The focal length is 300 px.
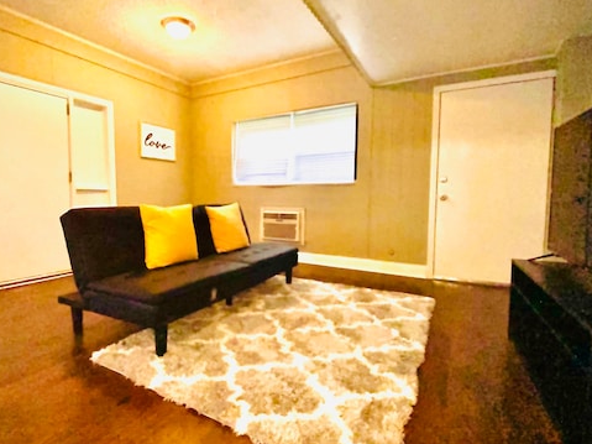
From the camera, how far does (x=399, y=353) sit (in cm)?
175

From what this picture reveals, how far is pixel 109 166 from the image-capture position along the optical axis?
3.55 metres

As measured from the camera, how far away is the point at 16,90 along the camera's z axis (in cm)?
266

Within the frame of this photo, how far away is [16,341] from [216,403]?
55.9 inches

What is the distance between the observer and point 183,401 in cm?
125

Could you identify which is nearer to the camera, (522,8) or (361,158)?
(522,8)

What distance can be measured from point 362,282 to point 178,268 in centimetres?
193

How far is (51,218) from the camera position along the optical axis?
299cm

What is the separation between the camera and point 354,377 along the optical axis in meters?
1.49

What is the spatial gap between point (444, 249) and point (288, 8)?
2.91 metres

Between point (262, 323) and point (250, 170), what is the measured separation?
2868 millimetres

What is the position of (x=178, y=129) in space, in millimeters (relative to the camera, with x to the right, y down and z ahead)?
(-1871, -1453, 4531)

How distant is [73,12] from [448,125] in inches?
155

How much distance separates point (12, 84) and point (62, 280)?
200 centimetres

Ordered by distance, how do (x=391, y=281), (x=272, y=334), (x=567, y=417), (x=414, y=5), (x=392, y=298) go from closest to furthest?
(x=567, y=417), (x=272, y=334), (x=414, y=5), (x=392, y=298), (x=391, y=281)

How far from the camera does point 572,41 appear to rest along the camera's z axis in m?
2.77

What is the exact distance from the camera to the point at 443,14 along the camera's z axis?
7.78ft

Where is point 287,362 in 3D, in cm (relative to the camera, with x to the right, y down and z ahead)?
(-6, 73, 158)

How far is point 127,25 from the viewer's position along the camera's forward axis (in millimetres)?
2945

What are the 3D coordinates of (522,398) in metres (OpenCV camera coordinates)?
(0.97, 0.77, 1.45)

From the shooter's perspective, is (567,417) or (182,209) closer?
(567,417)

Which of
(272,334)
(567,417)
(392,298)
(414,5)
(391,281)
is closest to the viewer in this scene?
(567,417)

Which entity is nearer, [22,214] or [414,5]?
[414,5]
